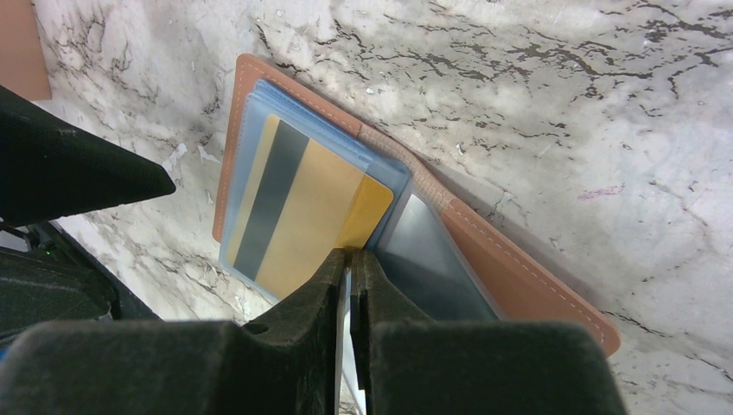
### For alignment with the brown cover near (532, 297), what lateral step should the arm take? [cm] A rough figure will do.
That's 6 centimeters right.

